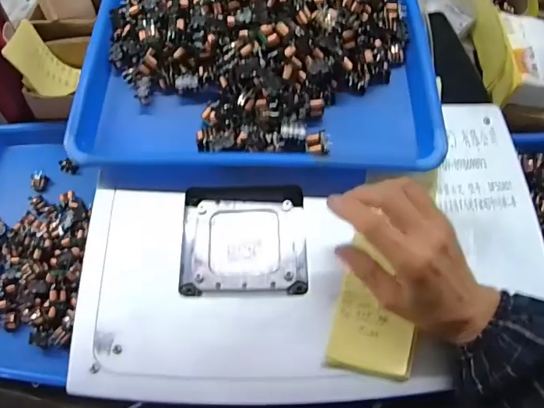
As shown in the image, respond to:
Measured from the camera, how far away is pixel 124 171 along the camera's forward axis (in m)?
0.39

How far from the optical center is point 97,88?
0.43m

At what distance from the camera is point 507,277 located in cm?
34.7

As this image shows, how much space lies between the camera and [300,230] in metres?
0.38

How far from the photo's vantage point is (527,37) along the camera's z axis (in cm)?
54.2

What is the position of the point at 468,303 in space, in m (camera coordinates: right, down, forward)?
(0.131, 0.068, 0.293)

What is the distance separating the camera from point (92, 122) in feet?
1.37

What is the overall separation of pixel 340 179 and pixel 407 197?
0.10 meters

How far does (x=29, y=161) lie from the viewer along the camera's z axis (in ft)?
1.86

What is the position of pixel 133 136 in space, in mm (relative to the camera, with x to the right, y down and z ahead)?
(-126, -61, 416)

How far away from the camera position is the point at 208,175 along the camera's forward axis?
15.55 inches

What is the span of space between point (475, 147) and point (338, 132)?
0.13m

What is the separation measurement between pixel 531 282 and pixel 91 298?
35.0 centimetres

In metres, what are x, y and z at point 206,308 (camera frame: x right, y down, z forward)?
(-0.047, 0.079, 0.349)

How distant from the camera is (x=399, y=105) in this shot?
0.42 metres
